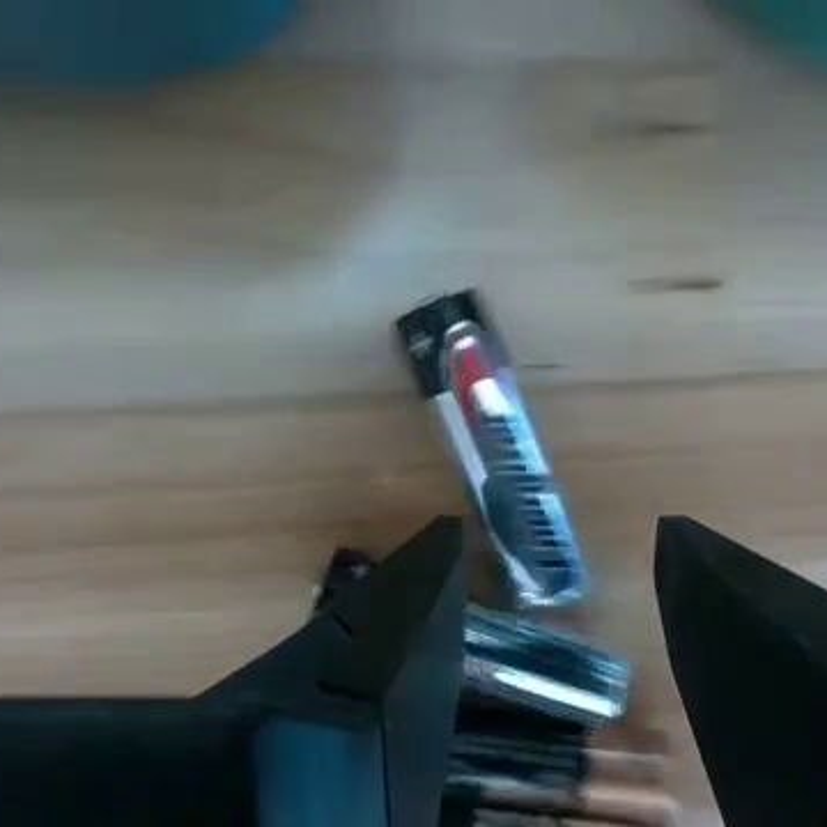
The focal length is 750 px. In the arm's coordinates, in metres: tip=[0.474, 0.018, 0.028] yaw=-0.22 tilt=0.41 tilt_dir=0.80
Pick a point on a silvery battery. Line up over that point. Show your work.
Silvery battery: pixel (501, 453)
Going straight down, the gripper lands at: (543, 544)
Error right in the image ≈ -0.006 m
Error up in the image ≈ 0.014 m
Image right, in the arm's axes = (cos(yaw), sin(yaw)) = (cos(-0.22), sin(-0.22)) = (0.976, -0.218)
Image up, in the arm's axes = (-sin(yaw), cos(yaw)) = (0.218, 0.976)
Move = error right · image right + error up · image up = -0.006 · (0.976, -0.218) + 0.014 · (0.218, 0.976) = (-0.003, 0.015) m
Goal = tip + move = (0.474, 0.018) + (-0.003, 0.015) = (0.471, 0.033) m
Distance to move = √((-0.003)² + 0.015²) = 0.015 m
Lined up to begin with (within 0.02 m)? 0.015 < 0.02, so yes
